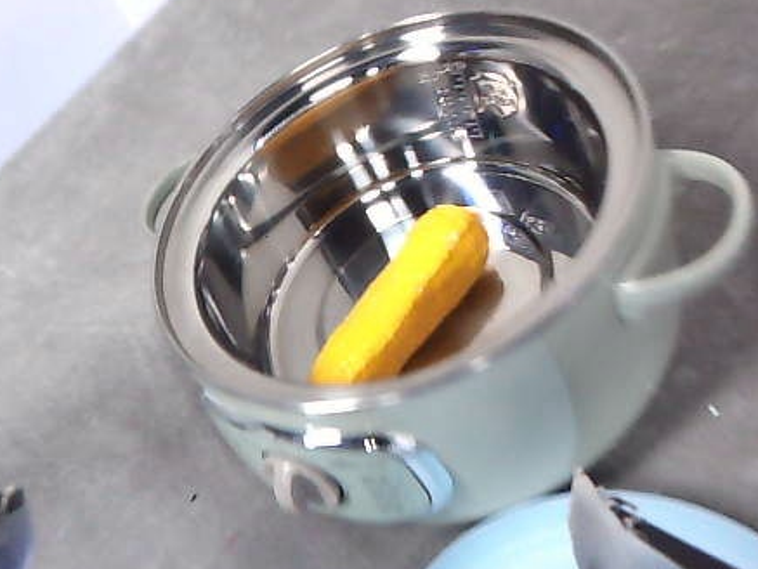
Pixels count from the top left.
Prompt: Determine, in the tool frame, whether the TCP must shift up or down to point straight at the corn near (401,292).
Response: Down

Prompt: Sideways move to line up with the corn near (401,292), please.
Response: Right: 0.048 metres

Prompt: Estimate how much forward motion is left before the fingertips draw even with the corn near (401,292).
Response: About 0.261 metres

